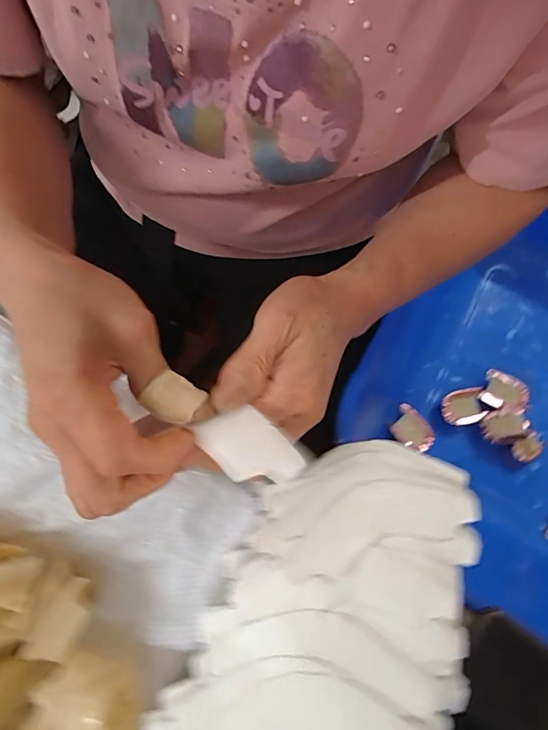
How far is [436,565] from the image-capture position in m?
0.251

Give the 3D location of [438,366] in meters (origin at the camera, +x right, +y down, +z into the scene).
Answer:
(0.213, 0.002, 0.555)

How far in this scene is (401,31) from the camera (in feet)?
0.604

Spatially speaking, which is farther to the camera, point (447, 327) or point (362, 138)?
point (447, 327)

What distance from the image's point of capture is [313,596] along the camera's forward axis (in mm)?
232

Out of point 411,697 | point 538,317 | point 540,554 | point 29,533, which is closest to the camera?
point 411,697

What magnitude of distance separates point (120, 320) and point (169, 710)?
8.01 inches

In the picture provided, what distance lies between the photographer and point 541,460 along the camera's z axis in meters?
0.527

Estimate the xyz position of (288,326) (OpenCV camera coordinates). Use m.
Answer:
(0.007, -0.019, 0.208)

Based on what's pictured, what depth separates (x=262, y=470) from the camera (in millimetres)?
170

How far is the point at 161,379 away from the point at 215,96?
0.159 m

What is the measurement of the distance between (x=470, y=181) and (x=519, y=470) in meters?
0.399

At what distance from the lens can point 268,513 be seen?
10.34 inches

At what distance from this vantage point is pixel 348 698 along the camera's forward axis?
21.4 centimetres

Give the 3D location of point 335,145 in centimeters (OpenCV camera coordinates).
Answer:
(3.3, -11.8, 23.1)

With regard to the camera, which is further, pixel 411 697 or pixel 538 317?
pixel 538 317

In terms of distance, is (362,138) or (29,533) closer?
(362,138)

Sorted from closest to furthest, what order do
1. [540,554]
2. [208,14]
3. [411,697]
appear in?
[208,14]
[411,697]
[540,554]

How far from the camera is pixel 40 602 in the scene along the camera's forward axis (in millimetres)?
225

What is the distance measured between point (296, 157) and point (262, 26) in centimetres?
6.2

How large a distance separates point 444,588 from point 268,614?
0.102m

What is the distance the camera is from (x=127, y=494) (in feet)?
0.599

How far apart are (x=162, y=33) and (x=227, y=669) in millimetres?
321
